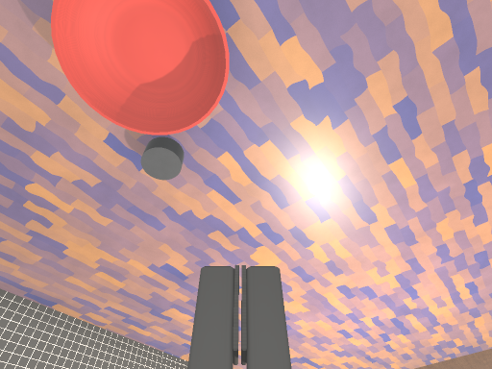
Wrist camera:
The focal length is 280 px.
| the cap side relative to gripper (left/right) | left |
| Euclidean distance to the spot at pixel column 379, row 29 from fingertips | 26.7 centimetres |
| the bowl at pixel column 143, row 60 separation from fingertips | 23.9 centimetres |
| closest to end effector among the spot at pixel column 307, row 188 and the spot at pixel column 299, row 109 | the spot at pixel column 299, row 109 |
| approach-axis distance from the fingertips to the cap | 20.0 centimetres |
